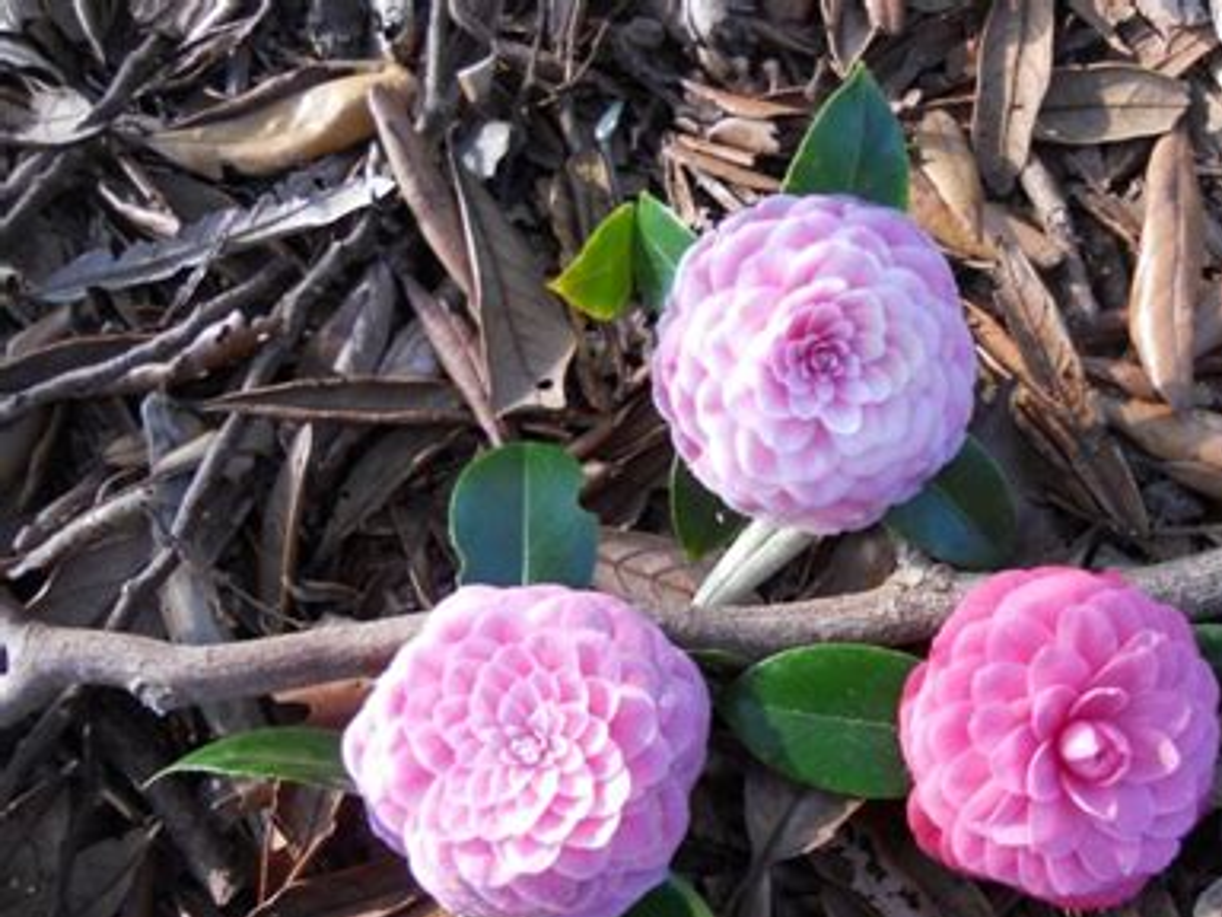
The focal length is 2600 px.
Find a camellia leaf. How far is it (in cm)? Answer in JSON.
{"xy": [272, 756], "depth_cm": 57.6}
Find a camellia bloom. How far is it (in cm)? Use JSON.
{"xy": [533, 753], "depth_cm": 54.1}
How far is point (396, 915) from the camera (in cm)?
60.4
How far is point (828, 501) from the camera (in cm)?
56.1
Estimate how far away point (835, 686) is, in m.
0.584
